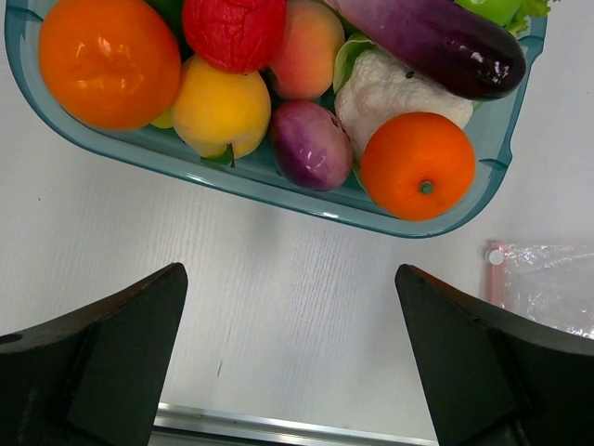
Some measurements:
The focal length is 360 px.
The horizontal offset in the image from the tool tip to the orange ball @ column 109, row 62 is 4 inches left.
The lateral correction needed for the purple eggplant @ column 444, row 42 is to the right.
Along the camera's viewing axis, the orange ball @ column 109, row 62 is 8 inches out.
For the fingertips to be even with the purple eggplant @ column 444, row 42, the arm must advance 6 inches.
